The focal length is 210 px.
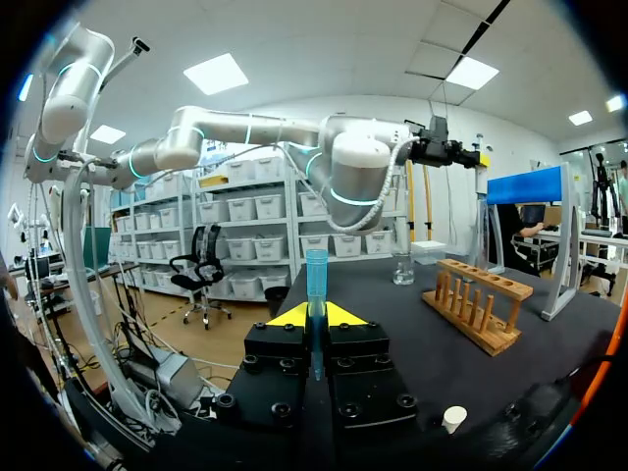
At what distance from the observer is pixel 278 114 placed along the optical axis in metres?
2.485

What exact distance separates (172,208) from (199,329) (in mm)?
1524

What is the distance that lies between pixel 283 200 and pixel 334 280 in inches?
61.94

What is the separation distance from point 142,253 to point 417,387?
337.4 cm

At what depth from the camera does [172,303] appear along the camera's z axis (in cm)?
203.6

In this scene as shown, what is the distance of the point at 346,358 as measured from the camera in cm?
7.1

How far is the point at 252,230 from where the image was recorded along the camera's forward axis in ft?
7.971

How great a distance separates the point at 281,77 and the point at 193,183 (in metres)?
1.643

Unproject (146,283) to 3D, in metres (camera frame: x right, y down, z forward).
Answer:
(-2.599, 0.816, 2.263)

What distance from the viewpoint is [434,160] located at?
0.363 meters

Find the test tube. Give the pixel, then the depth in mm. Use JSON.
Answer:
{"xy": [316, 276], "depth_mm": 106}

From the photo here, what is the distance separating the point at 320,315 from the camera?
4.17 inches

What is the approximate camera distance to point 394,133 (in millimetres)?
357

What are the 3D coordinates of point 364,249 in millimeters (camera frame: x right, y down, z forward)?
(478, 209, 2091)

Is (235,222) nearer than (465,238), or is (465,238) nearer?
(235,222)

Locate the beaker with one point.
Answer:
(402, 268)

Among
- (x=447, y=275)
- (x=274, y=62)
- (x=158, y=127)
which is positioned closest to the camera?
(x=447, y=275)

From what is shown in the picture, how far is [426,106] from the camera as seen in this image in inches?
92.16

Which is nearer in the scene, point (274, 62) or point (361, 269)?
point (361, 269)
